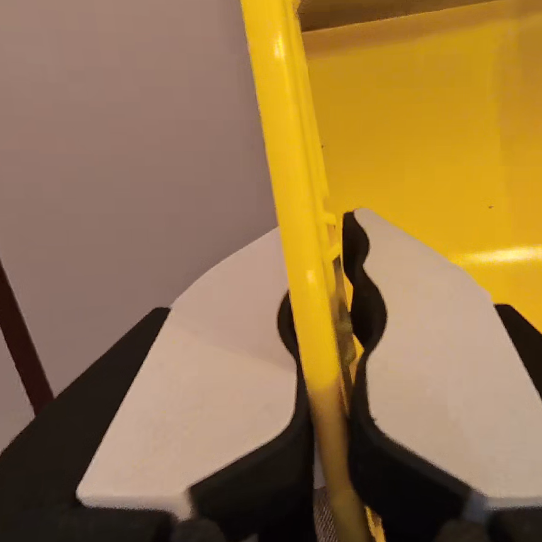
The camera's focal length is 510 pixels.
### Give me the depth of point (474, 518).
0.061 m.

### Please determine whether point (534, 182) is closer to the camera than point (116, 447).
No.

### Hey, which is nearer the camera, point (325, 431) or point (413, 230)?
Point (325, 431).

